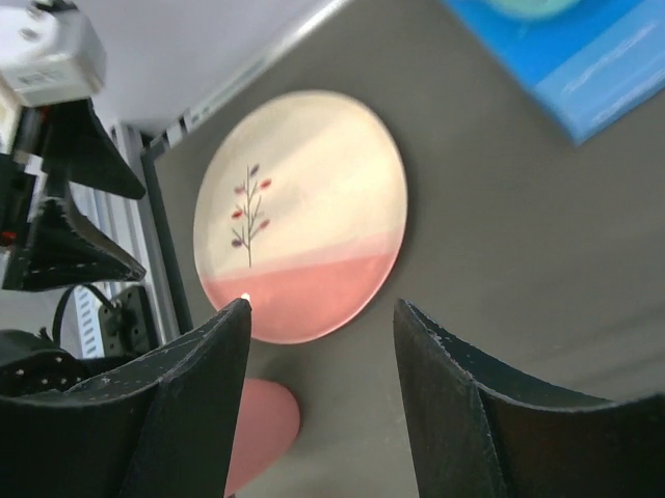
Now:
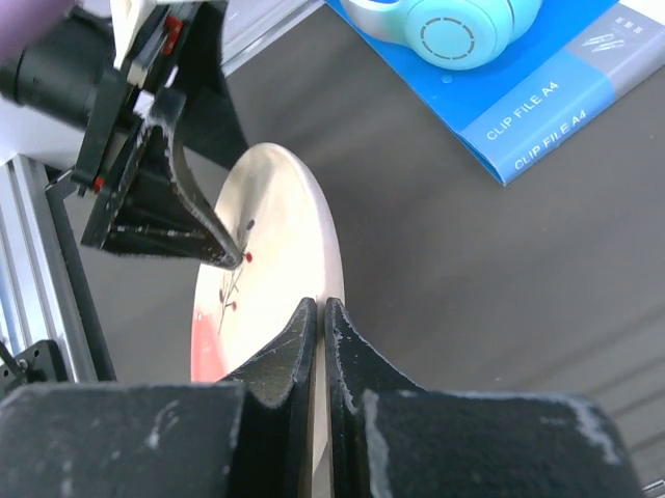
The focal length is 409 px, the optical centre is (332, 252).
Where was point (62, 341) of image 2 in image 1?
[150, 287]
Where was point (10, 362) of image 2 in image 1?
[107, 303]
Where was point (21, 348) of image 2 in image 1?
[117, 291]
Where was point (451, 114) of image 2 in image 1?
[525, 68]
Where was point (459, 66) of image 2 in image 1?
[537, 15]
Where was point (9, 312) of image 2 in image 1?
hidden
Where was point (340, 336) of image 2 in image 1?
on the gripper
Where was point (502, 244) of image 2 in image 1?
[573, 205]
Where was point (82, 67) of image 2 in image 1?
moved
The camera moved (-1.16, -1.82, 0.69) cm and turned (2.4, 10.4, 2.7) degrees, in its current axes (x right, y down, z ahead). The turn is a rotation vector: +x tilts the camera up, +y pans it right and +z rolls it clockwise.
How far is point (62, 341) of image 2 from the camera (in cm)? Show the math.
In image 1: (150, 287)
Lens distortion: small
With the camera's turn undone = (150, 287) rotated by (-2.4, -10.4, -2.7) degrees = (53, 320)
Disparity in y = 320 - 341 = -21 px
Pixels from centre = 320 - 252 = 68 px
Depth = (focal length * move down - pixels from centre * move ahead) / disparity = (409 * (-1.82) - 68 * 0.69) / (-21) = (-744.38 - 46.92) / (-21) = -791.3 / (-21) = 37.7 cm
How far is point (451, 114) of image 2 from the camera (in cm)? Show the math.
In image 1: (525, 68)
Lens distortion: small
With the camera's turn undone = (525, 68) rotated by (-2.4, -10.4, -2.7) degrees = (431, 92)
Disparity in y = 92 - 114 = -22 px
Pixels from centre = 92 - 252 = -160 px
Depth = (focal length * move down - pixels from centre * move ahead) / disparity = (409 * (-1.82) - (-160) * 0.69) / (-22) = (-744.38 - (-110.4)) / (-22) = -633.98 / (-22) = 28.8 cm
